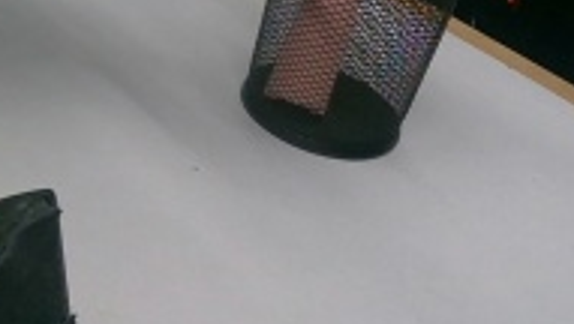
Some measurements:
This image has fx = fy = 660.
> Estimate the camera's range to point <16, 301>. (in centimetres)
About 7.4 cm
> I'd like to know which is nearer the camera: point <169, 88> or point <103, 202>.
Point <103, 202>
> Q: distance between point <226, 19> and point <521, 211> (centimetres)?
About 21.0 cm
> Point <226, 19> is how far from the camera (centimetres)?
About 40.7 cm
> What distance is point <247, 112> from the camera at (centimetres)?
About 31.8 cm
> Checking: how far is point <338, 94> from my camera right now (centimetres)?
About 29.1 cm
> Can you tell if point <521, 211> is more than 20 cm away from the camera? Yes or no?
Yes
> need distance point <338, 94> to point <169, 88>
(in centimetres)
About 8.4 cm
